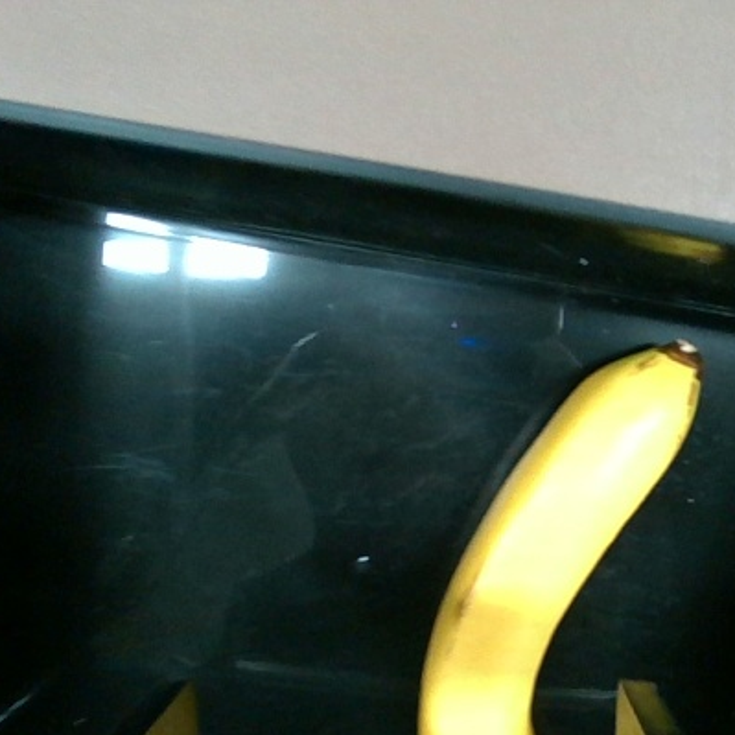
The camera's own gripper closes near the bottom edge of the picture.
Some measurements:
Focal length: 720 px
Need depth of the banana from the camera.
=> Roughly 20.4 centimetres
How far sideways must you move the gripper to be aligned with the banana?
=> Right 5.5 centimetres
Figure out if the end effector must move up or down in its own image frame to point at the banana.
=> Up
